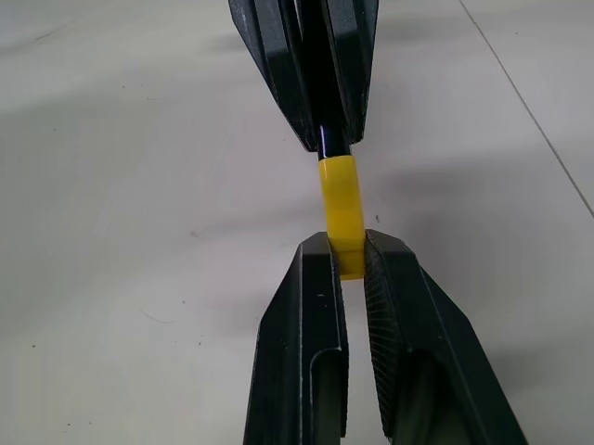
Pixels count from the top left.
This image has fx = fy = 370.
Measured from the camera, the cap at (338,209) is 3.6 inches away.
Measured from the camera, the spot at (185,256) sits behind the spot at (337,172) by 2.9 inches.
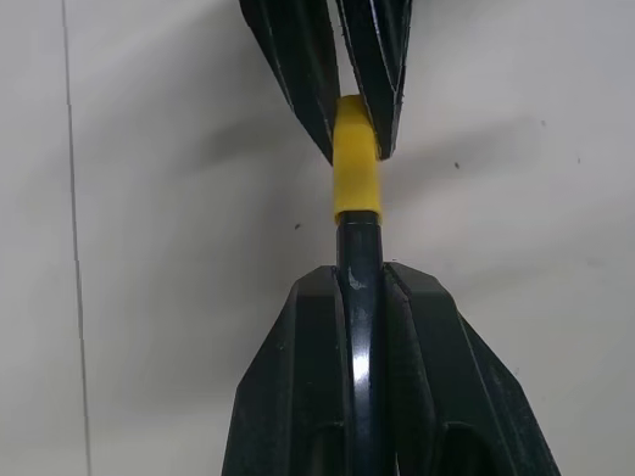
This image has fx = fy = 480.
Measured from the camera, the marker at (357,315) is 3.5 inches away.
